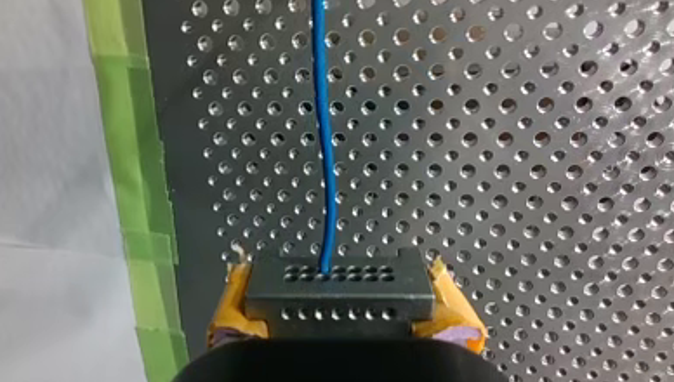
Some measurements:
Point 188,115 sits thirty-four centimetres from the camera.
The camera is separated from point 607,285 by thirty-four centimetres.
From where the picture was taken, point 325,290 is about eleven centimetres away.
Going straight from point 607,285 to point 518,127 covers twelve centimetres.
Point 264,313 and point 165,108 are twenty-six centimetres apart.
